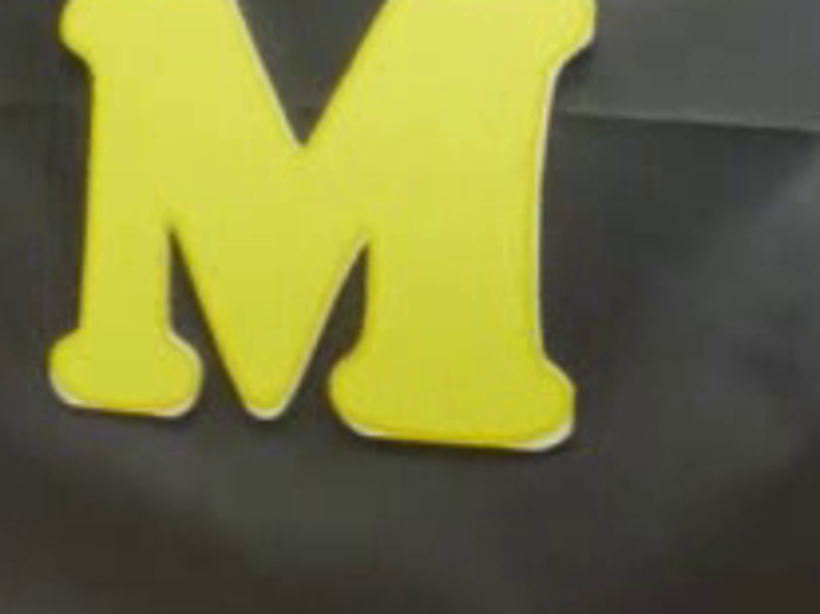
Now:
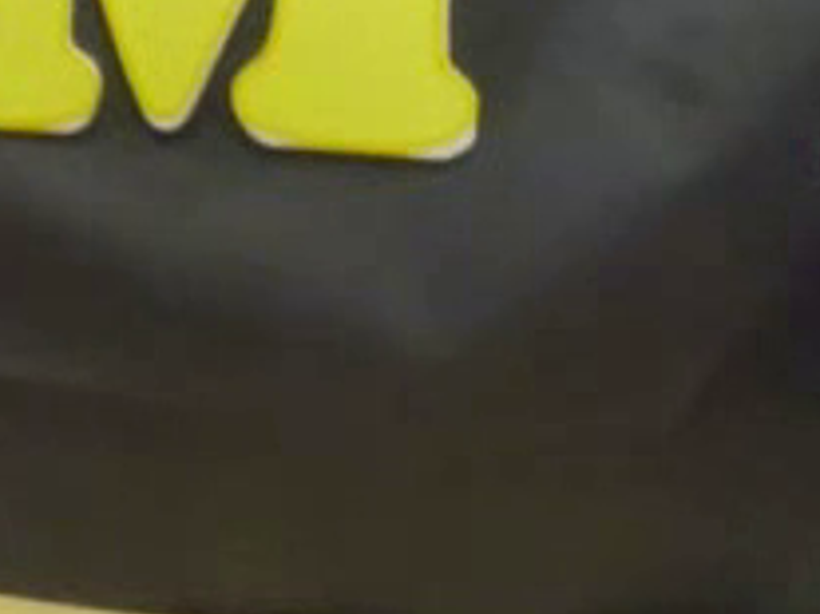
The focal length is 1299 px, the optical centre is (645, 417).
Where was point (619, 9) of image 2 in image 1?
[709, 293]
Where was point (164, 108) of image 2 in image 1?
[263, 398]
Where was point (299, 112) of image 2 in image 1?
[395, 405]
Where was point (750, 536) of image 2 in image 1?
out of view
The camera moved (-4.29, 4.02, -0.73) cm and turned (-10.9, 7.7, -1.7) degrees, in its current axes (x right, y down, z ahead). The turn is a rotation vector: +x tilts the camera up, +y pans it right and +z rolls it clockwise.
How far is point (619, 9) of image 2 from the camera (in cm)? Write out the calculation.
Match in image 1: (709, 293)
Lens distortion: too large to triangulate
Depth ≈ 72.4 cm
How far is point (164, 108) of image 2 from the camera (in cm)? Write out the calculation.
Match in image 1: (263, 398)
Lens distortion: too large to triangulate
Depth ≈ 72.0 cm
